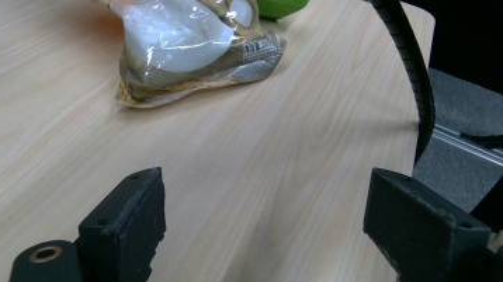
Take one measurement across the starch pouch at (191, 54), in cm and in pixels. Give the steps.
True size ≈ 12.5 cm
Edge pixels: (122, 54), (281, 54)
Size in pixels = 281 − 122 = 159 px
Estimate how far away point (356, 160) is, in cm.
21.4
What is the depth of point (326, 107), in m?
0.245
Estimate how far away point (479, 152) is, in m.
1.178
